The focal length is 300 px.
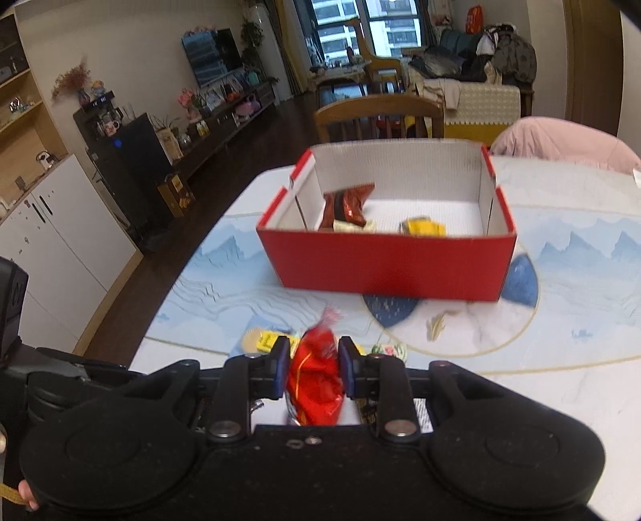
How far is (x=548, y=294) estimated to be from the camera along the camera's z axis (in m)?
0.293

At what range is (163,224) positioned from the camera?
2209mm

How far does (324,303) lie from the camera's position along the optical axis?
37.8 cm

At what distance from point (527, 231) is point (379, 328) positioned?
282mm

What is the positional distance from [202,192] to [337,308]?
247.0cm

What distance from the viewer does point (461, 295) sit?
0.318 m

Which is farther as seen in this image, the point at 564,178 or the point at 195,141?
the point at 195,141

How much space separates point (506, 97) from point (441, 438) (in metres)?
2.116

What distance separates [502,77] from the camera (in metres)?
1.356

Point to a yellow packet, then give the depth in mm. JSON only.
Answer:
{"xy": [425, 227], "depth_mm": 363}

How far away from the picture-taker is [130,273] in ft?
6.278

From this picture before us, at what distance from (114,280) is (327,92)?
3630mm

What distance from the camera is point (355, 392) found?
0.307 feet

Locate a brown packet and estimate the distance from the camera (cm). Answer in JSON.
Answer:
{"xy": [347, 206], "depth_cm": 41.8}

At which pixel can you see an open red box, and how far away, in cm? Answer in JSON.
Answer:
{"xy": [393, 265], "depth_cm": 31.1}

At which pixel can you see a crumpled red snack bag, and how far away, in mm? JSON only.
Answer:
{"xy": [317, 381], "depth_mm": 123}

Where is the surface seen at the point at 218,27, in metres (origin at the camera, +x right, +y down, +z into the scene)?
(-1.318, -3.331, 2.868)

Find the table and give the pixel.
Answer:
(581,361)

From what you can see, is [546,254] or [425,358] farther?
[546,254]

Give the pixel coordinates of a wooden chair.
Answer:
(379,116)

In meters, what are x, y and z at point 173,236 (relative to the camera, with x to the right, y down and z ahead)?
(-1.080, -0.280, 2.092)

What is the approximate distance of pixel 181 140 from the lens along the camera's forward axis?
8.274 feet

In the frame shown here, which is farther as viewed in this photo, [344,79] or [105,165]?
[344,79]
